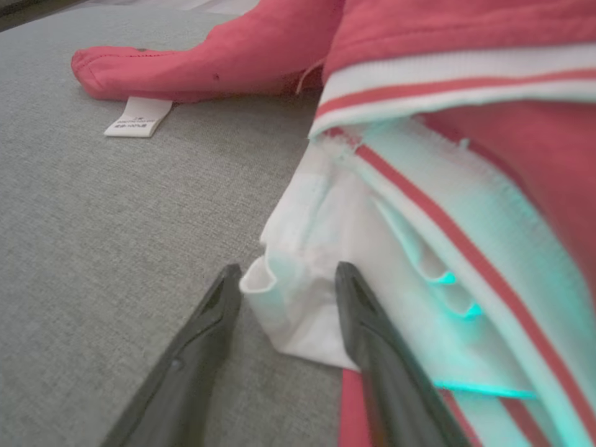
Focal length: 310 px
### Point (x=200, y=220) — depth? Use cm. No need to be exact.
11 cm.

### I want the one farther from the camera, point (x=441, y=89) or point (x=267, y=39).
Point (x=267, y=39).

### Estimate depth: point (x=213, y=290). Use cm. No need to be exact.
9 cm.

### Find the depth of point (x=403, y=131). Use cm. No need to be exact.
9 cm.

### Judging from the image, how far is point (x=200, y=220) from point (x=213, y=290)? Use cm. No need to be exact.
4 cm.

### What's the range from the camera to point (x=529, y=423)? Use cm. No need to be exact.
7 cm.

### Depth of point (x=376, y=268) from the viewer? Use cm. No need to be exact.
10 cm.

